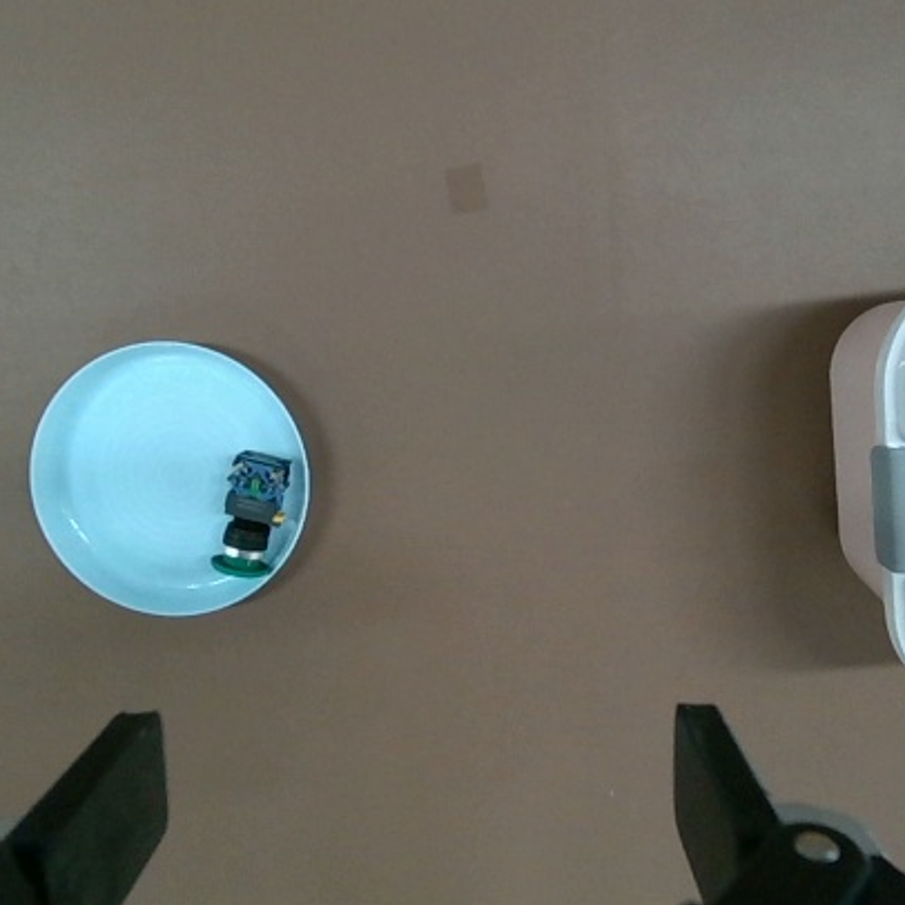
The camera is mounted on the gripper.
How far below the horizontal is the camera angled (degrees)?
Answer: 79
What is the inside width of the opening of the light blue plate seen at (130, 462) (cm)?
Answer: 17
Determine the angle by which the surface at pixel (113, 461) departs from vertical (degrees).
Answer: 90
